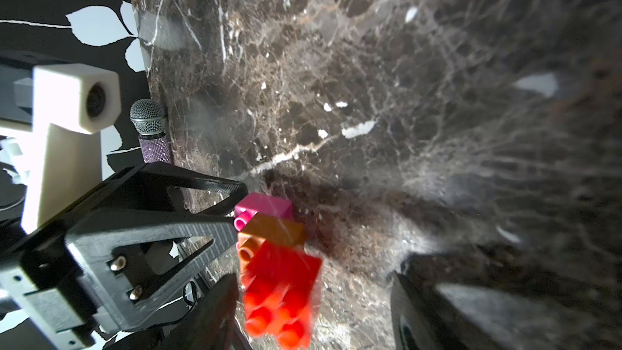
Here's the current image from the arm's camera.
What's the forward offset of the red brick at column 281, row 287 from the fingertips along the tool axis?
1.1 centimetres
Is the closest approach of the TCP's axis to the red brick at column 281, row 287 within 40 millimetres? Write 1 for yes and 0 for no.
1
